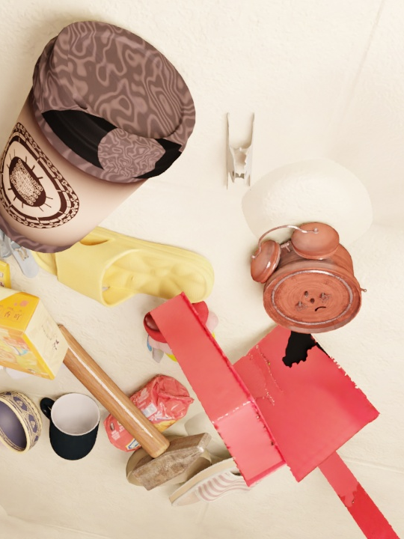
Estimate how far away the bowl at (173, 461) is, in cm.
121.0
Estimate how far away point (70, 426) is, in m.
1.161
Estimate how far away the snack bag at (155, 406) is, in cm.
113.7
